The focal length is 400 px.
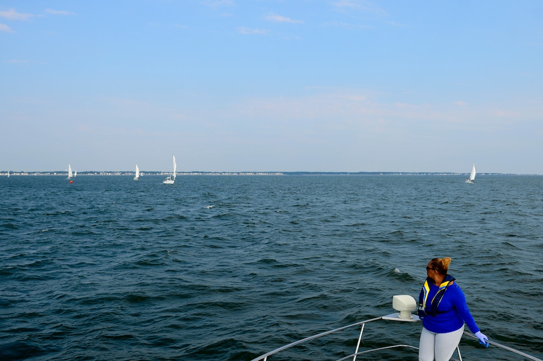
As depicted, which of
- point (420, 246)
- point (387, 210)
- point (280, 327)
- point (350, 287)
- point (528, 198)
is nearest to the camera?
point (280, 327)

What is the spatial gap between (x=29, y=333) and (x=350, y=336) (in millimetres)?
9430

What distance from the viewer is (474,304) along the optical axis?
542 inches

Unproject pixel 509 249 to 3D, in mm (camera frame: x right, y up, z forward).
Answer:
(13659, -3970, 22766)

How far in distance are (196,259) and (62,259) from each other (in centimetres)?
740

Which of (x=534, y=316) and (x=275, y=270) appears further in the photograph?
(x=275, y=270)

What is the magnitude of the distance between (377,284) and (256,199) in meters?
54.8

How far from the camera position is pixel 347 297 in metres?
14.8

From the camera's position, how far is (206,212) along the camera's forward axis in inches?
1854

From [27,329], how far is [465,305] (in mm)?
12189

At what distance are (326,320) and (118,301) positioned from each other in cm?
753

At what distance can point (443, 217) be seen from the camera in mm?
39469

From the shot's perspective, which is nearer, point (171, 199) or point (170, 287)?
point (170, 287)

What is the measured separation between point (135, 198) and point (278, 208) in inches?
1271

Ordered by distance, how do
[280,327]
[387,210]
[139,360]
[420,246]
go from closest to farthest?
[139,360], [280,327], [420,246], [387,210]

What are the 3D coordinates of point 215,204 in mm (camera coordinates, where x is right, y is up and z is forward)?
(-8121, -3532, 57844)

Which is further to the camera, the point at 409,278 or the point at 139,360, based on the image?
the point at 409,278

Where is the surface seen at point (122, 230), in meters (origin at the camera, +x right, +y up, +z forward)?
(-12.29, -4.10, 32.69)

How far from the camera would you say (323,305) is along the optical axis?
548 inches

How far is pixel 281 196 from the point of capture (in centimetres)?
7881

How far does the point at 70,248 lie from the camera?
24938 millimetres

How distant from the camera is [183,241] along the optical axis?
27281 millimetres

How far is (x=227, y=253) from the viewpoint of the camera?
23094 mm
